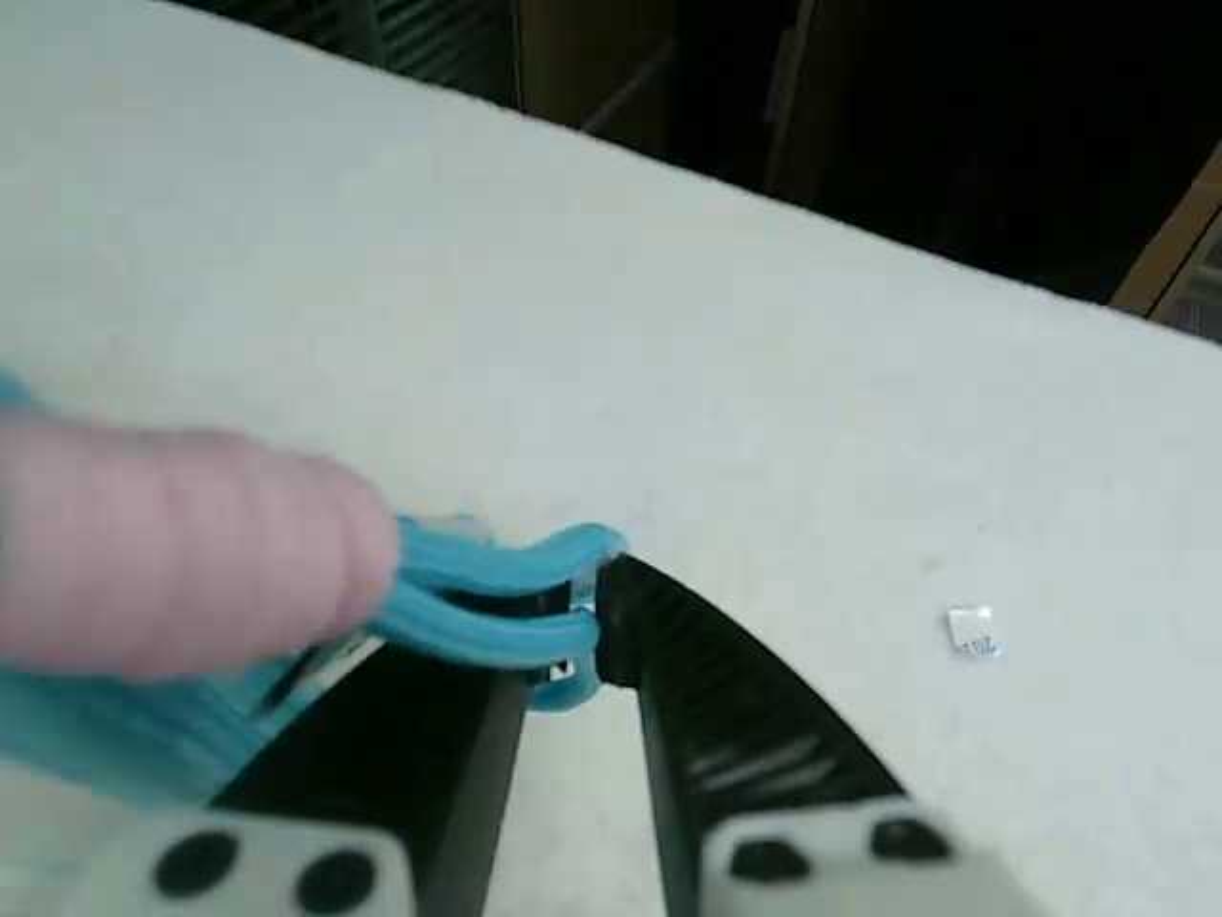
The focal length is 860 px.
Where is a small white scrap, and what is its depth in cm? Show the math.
Location: (974, 629)
Edge pixels: (969, 609), (978, 656)
Span in pixels = sqrt((978 - 969)^2 + (656 - 609)^2) = 48 px
Physical span: about 1.3 cm
Depth = focal length * physical span / span in pixels = 860 * 1.3 / 48 = 23.3 cm
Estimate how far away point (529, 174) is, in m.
0.36
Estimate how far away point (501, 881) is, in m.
0.19
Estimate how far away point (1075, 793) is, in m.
0.21
